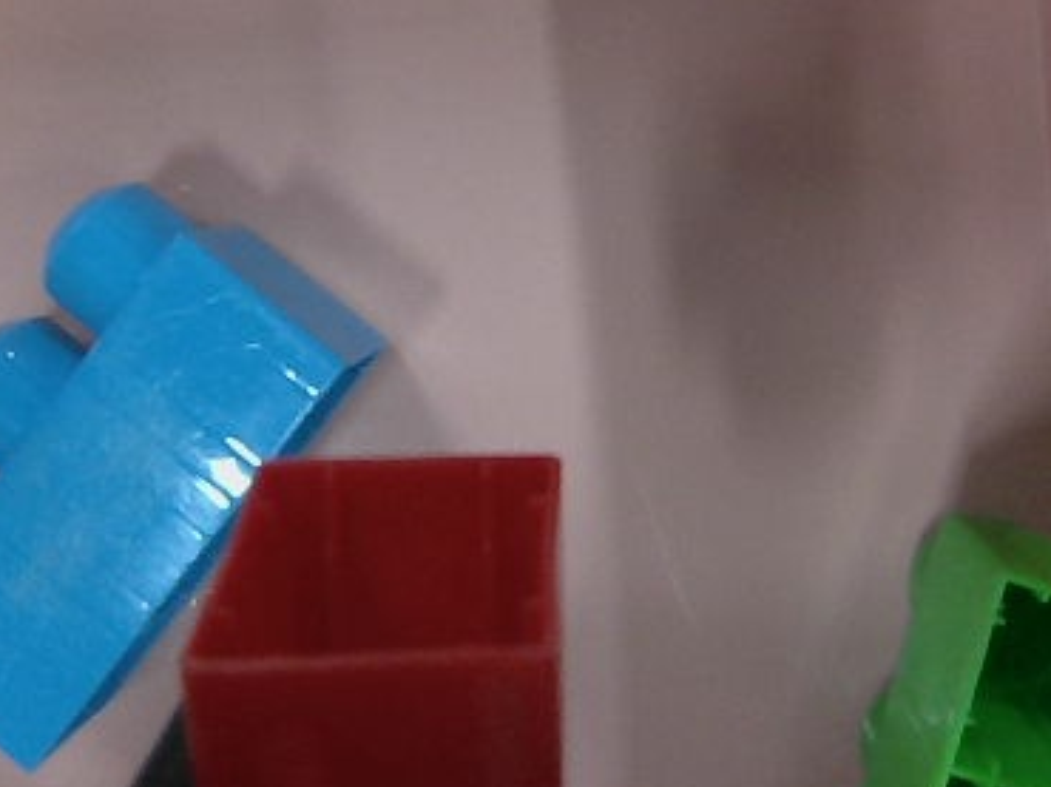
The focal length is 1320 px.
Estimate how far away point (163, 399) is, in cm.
23.0
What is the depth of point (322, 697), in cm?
11.6
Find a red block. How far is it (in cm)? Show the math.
Pixel: (367, 754)
Edge pixels: (186, 677), (558, 677)
Size in pixels = 558 - 186 = 372 px
Physical size ~ 3.3 cm
Distance from the camera = focal length * physical size / size in pixels = 1320 * 3.3 / 372 = 11.7 cm
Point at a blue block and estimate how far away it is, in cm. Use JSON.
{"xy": [38, 549], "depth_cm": 23.3}
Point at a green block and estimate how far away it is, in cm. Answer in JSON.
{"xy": [967, 740], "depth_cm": 20.5}
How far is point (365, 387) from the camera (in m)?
0.261
